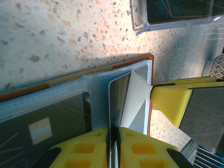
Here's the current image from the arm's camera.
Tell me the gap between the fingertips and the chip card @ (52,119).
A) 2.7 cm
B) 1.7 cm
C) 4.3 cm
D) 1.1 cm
C)

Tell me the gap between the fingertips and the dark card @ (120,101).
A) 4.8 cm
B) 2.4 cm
B)

